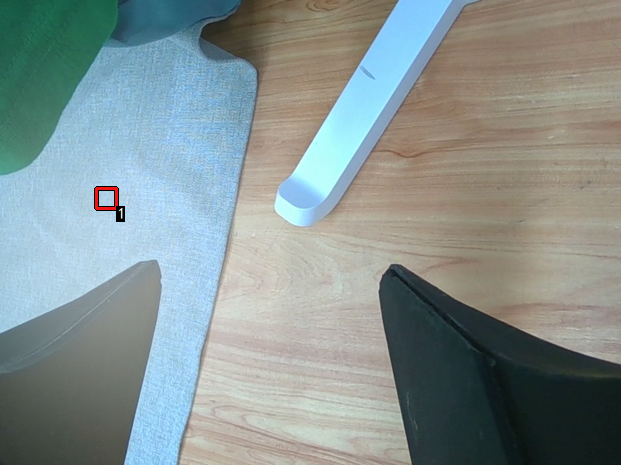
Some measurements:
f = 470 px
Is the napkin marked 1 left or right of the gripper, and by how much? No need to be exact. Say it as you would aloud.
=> left by fourteen centimetres
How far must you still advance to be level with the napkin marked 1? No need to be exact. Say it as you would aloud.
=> eighteen centimetres
